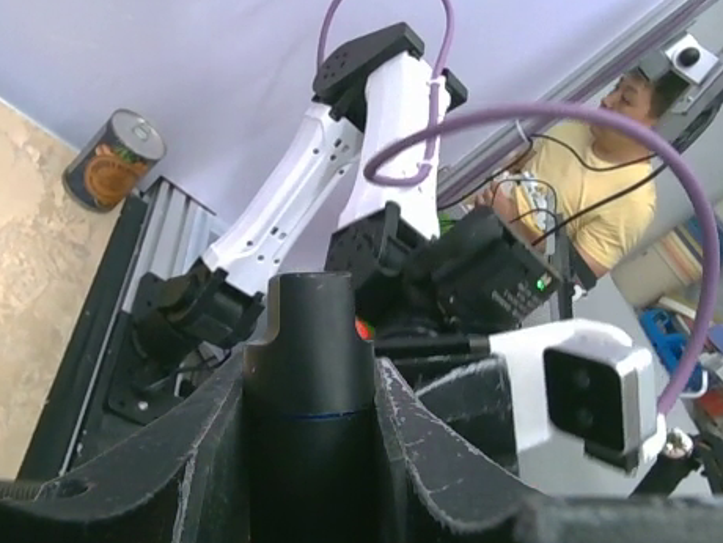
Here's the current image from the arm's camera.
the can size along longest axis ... 5.1 inches
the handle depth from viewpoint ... 4.2 inches
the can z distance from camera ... 27.5 inches
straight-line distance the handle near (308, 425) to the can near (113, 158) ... 26.1 inches
